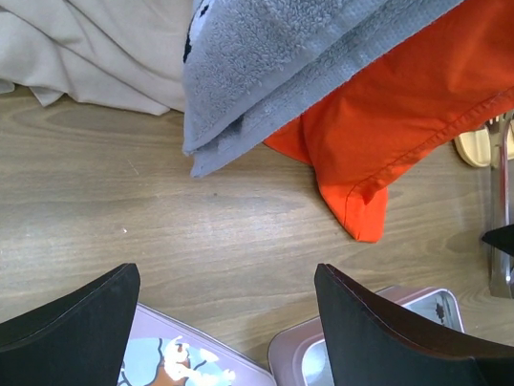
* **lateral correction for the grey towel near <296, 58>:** 2.5 centimetres right
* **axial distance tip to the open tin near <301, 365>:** 2.0 centimetres
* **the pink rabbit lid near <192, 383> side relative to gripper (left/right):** left
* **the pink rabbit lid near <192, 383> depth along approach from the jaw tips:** 1.2 centimetres
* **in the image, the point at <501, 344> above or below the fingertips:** below
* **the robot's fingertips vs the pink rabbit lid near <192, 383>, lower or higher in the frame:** higher
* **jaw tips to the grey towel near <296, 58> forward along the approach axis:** 4.3 centimetres
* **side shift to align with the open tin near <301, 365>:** 5.3 centimetres right
